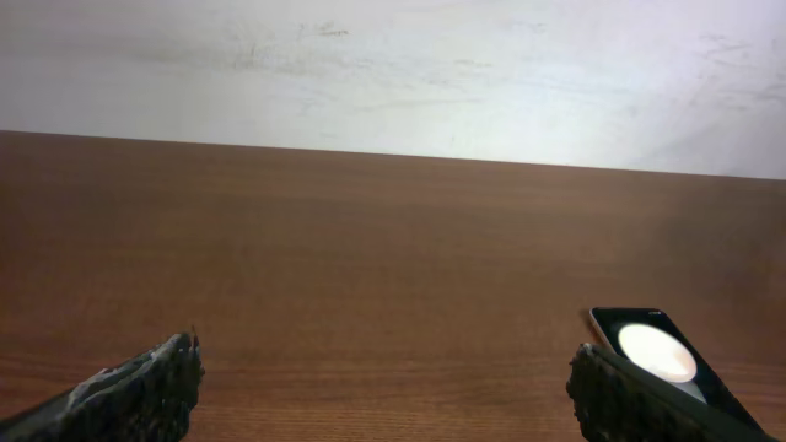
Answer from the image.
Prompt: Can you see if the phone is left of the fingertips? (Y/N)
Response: N

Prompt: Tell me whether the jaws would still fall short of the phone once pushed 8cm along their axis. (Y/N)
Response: Y

